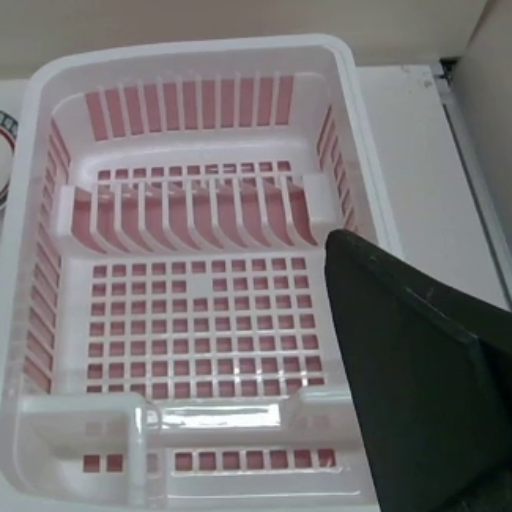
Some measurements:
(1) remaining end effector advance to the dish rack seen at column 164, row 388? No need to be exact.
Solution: 12 cm
